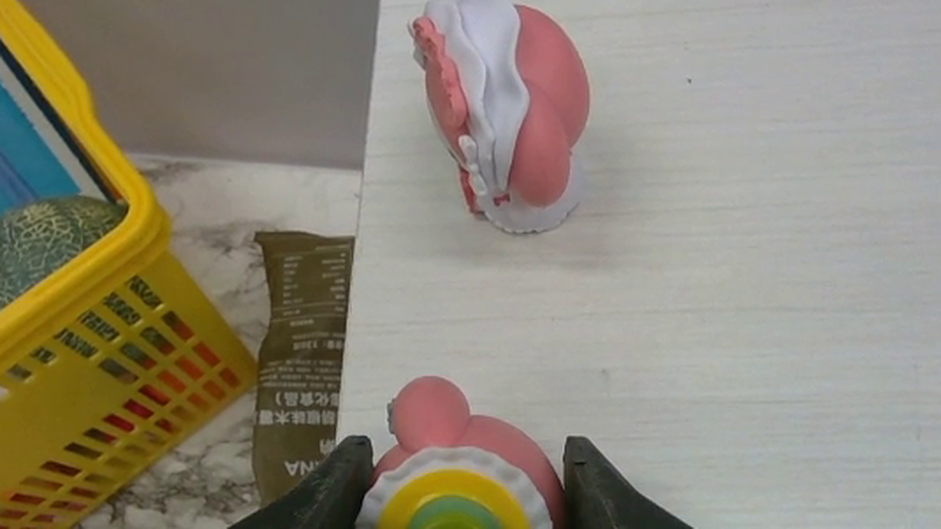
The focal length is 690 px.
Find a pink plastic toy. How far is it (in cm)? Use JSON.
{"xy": [503, 69], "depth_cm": 14.5}
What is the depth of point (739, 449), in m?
0.168
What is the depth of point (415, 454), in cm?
11.8
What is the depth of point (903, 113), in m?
0.199
